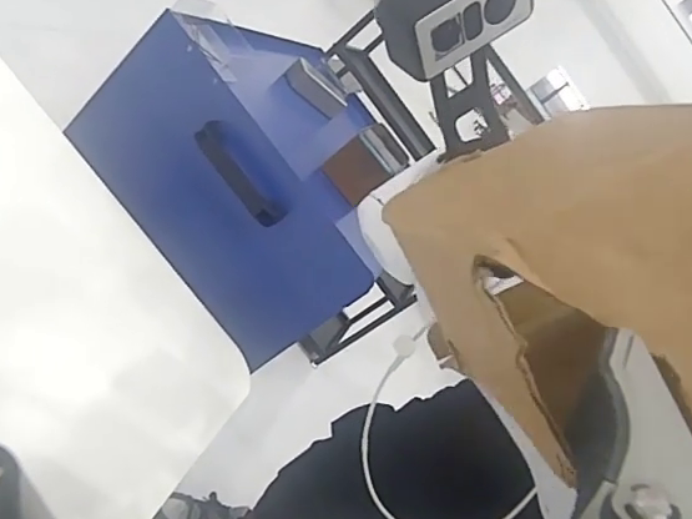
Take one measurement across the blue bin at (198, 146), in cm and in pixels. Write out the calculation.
Real size ≈ 40.4 cm
Opposite edges: (145, 33), (356, 299)
Apparent size = sqrt((356 - 145)^2 + (299 - 33)^2) = 340 px
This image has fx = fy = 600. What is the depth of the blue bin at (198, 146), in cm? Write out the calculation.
Distance from the camera = focal length * real size / apparent size = 600 * 40.4 / 340 = 71.3 cm
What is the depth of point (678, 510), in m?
0.085
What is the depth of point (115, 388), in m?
0.517
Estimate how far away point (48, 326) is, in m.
0.498
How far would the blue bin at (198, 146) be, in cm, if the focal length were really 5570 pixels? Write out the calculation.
Distance from the camera = focal length * real size / apparent size = 5570 * 40.4 / 340 = 661.8 cm
